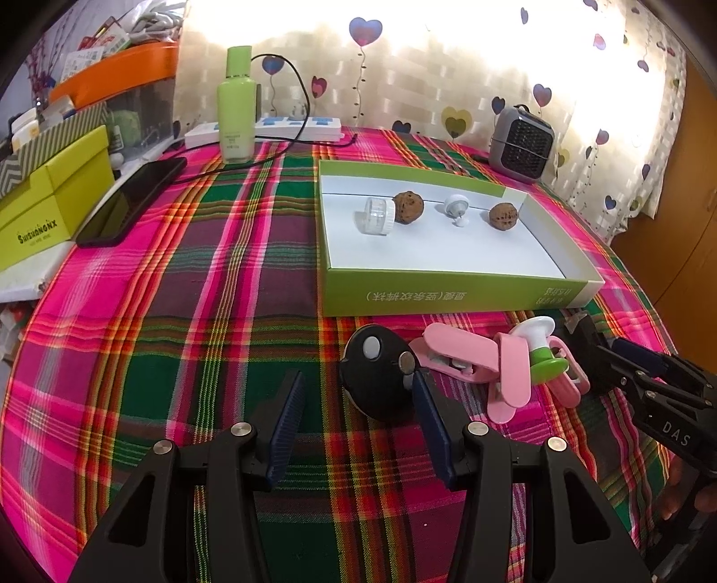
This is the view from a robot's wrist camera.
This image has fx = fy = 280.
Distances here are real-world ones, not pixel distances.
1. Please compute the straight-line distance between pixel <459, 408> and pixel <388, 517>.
5.7 cm
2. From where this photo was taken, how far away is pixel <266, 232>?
19.8 cm
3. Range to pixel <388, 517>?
9.0 cm
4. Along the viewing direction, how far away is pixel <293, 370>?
11.2 cm
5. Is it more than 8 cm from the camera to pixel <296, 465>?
yes
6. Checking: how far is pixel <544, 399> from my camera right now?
13.4 cm
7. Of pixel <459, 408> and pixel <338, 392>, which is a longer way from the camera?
pixel <338, 392>
